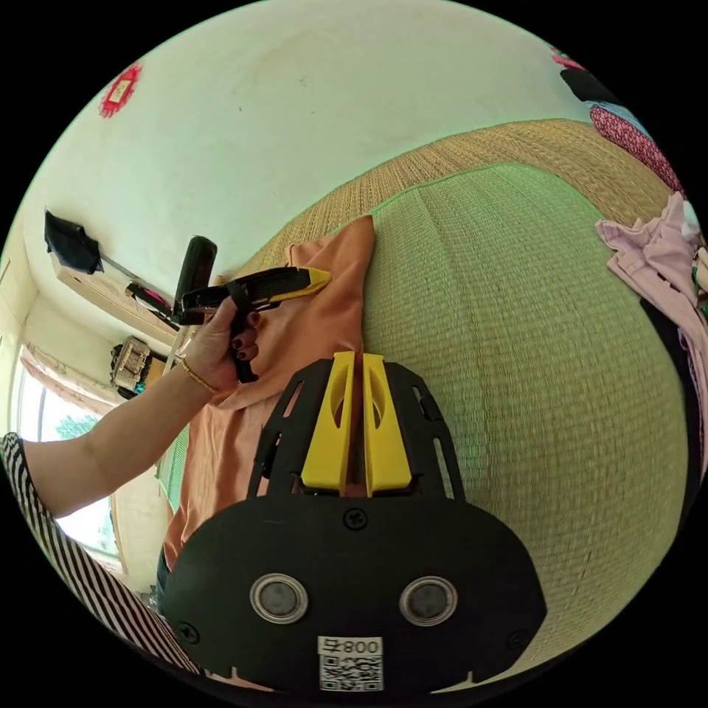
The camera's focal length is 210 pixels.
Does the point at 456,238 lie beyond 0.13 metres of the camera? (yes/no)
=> Yes
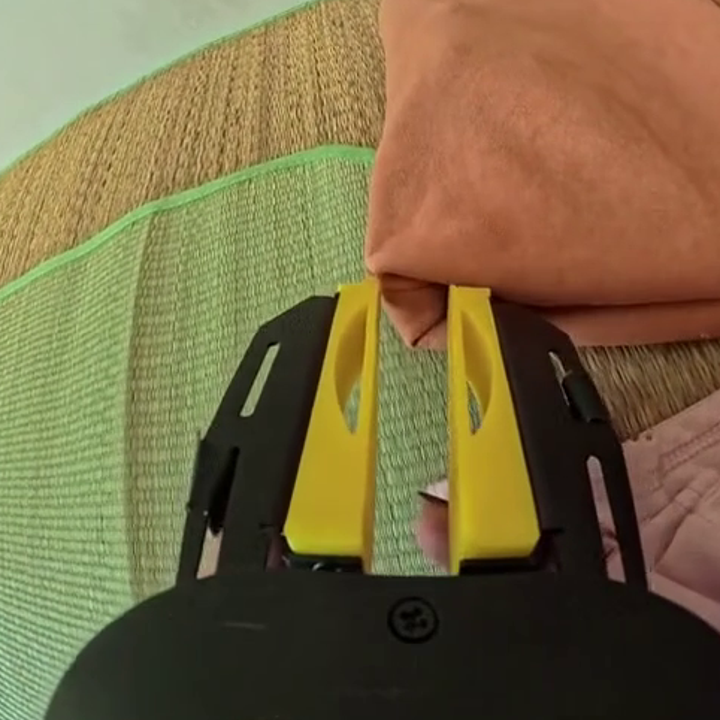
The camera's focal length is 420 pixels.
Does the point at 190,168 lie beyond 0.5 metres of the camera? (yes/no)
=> No
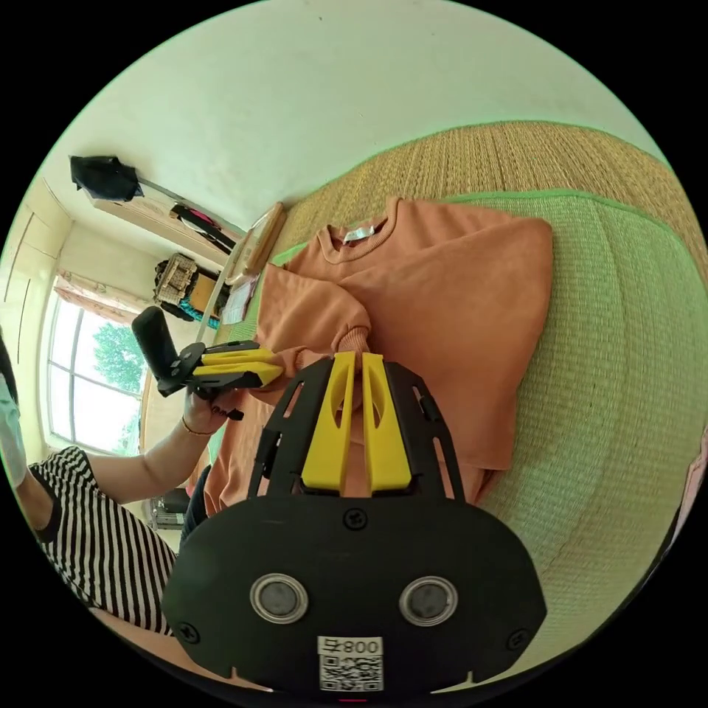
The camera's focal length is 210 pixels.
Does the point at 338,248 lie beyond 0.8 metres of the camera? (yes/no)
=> No
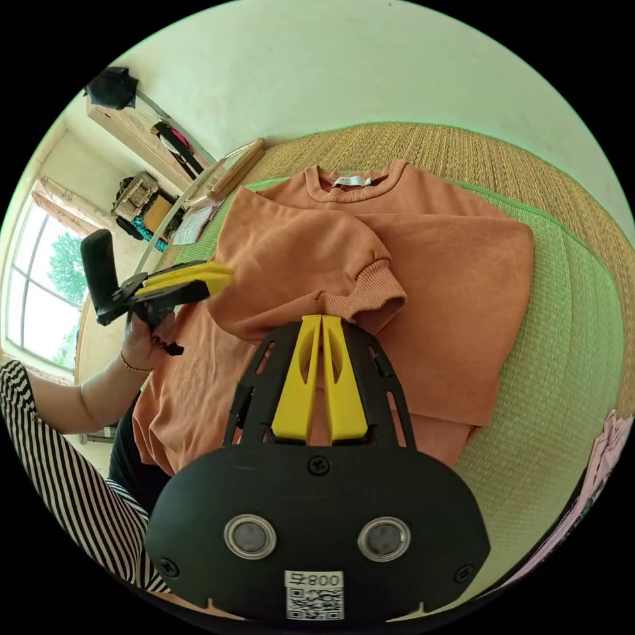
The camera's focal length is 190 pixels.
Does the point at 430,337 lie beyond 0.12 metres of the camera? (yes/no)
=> Yes
